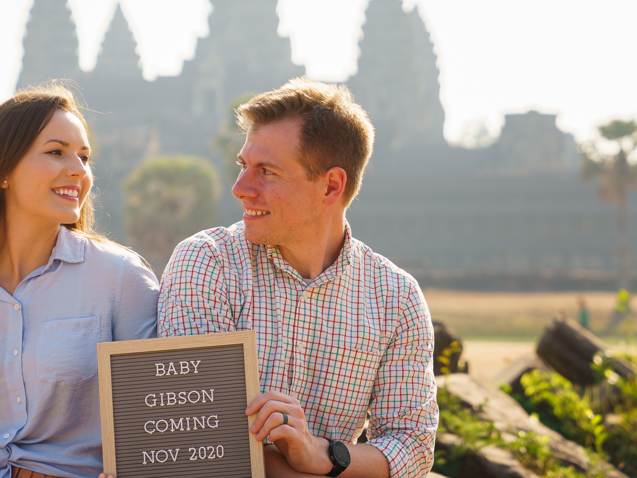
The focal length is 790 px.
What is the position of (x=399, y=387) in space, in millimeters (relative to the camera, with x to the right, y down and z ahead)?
(251, 463, 2517)

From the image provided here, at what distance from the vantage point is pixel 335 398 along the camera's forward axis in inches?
96.8

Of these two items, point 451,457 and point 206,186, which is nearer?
point 451,457

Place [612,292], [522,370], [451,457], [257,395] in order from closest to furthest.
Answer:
[257,395] < [451,457] < [522,370] < [612,292]

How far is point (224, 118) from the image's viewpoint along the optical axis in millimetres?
55729

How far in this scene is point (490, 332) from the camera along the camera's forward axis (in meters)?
25.4

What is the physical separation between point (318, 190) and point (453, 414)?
8.33 feet

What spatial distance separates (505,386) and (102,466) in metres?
4.48

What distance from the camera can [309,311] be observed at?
245 centimetres

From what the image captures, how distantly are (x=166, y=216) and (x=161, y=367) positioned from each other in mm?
30361

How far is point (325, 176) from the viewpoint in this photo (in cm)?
249

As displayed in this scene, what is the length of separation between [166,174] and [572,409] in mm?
28501

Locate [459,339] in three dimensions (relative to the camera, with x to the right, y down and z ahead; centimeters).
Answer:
(104, 74, 595)

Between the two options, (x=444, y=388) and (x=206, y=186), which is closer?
(x=444, y=388)

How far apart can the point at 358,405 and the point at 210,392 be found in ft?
1.79

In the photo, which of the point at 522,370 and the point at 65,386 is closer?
the point at 65,386

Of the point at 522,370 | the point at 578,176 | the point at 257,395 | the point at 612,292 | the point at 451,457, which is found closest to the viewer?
the point at 257,395

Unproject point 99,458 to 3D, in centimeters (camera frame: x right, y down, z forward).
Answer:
(-66, 66, 238)

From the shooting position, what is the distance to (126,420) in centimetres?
214

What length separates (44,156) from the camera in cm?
244

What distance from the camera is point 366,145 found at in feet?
8.46

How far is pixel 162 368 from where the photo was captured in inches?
84.7

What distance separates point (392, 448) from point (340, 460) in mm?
245
